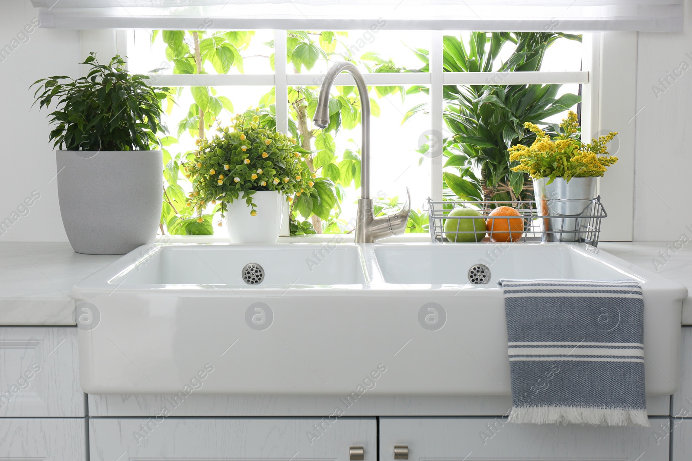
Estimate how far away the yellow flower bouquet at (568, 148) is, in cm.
124.9
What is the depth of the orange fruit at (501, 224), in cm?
128.8
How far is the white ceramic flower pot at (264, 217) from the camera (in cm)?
131.0
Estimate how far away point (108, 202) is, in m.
1.225
